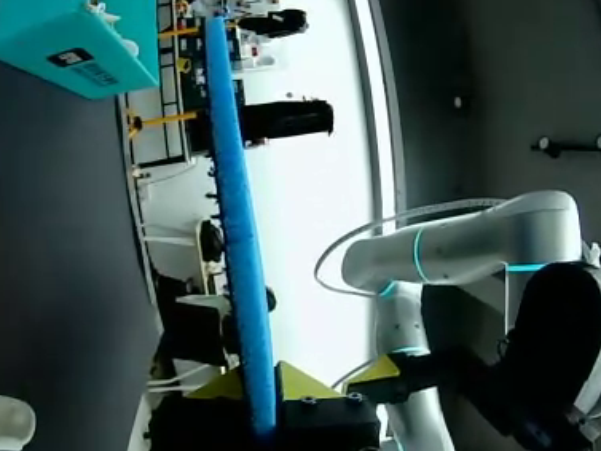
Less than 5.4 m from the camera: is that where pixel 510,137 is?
yes
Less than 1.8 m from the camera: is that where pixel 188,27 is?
no
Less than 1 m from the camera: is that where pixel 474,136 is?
no
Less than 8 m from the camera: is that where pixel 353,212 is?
yes
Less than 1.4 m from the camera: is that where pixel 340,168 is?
no
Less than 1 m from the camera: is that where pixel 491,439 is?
no
